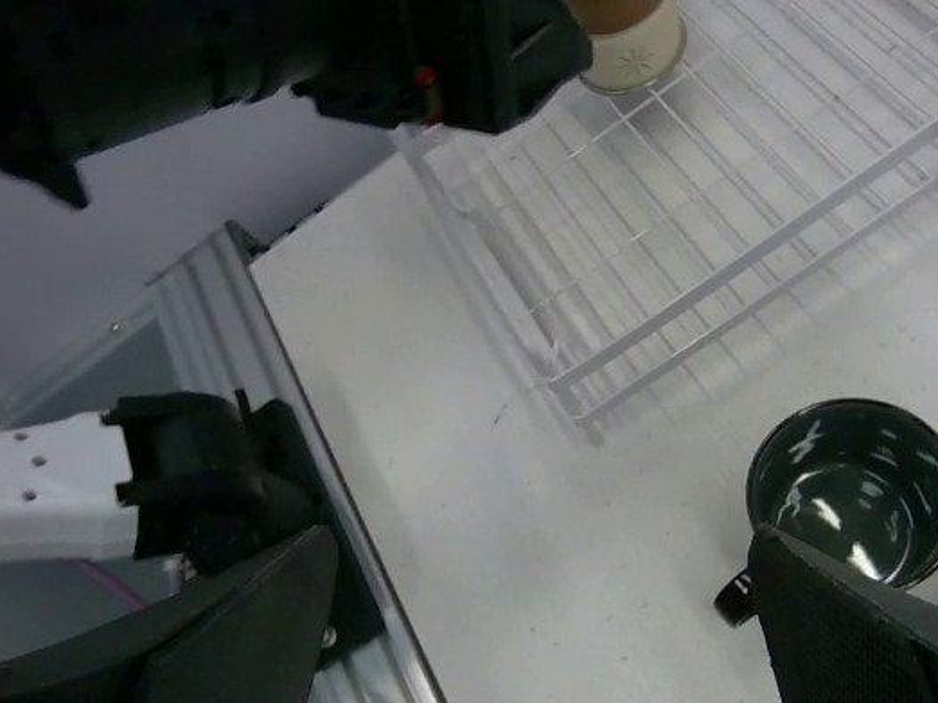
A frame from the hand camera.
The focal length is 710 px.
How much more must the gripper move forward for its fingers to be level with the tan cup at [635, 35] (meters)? 0.394 m
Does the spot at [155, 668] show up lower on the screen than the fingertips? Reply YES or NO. YES
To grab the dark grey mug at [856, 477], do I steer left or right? right
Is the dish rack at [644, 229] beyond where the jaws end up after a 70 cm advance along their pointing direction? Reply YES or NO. NO
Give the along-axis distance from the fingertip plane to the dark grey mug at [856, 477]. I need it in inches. 5.7 in
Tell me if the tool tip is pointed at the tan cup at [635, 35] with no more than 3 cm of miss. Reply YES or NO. NO
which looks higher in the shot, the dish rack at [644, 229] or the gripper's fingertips the dish rack at [644, 229]
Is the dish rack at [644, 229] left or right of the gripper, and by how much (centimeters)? right by 6.9 cm
